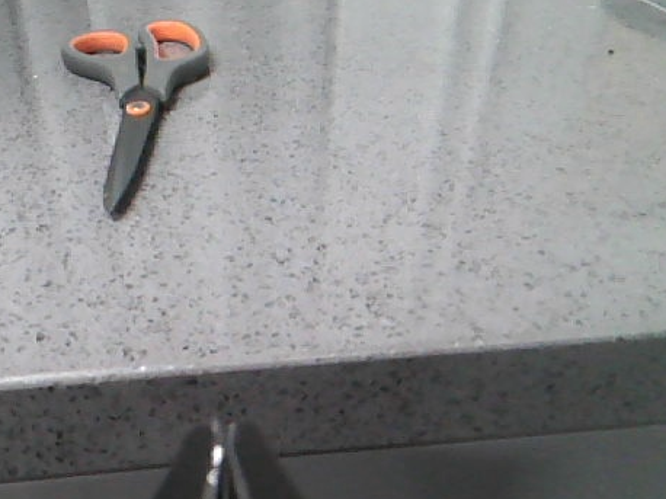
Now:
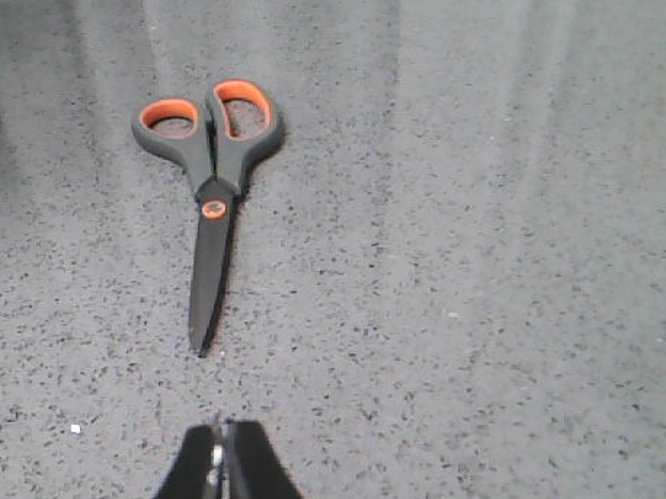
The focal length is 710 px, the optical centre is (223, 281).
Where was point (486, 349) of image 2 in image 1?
[399, 214]
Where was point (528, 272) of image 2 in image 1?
[442, 160]
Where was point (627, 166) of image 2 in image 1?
[536, 90]
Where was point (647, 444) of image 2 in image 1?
[552, 278]
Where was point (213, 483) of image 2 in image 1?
on the gripper
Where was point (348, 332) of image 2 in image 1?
[265, 202]
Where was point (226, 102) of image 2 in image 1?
[158, 41]
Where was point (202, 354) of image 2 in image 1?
[116, 218]
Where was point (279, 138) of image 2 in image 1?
[208, 66]
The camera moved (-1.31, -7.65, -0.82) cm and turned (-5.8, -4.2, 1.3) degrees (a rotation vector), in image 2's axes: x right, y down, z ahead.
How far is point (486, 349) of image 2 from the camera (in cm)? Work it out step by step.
In image 1: (399, 214)
Lens distortion: small
Corrected for the turn = (399, 214) rotated by (5.8, 4.2, -1.3) degrees = (456, 134)
Disparity in y = 134 − 349 = -215 px
Pixels from centre = 134 − 281 = -147 px
Depth = (focal length × move down − pixels from centre × move ahead) ÷ disparity = (710 × (-7.65) − (-147) × (-0.82)) ÷ (-215) = (-5431.5 − 120.54) ÷ (-215) = -5552.04 ÷ (-215) = 25.8 cm
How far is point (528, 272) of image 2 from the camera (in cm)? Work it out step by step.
In image 1: (442, 160)
Lens distortion: small
Corrected for the turn = (442, 160) rotated by (5.8, 4.2, -1.3) degrees = (503, 74)
Disparity in y = 74 − 272 = -198 px
Pixels from centre = 74 − 281 = -207 px
Depth = (focal length × move down − pixels from centre × move ahead) ÷ disparity = (710 × (-7.65) − (-207) × (-0.82)) ÷ (-198) = (-5431.5 − 169.74) ÷ (-198) = -5601.24 ÷ (-198) = 28.3 cm
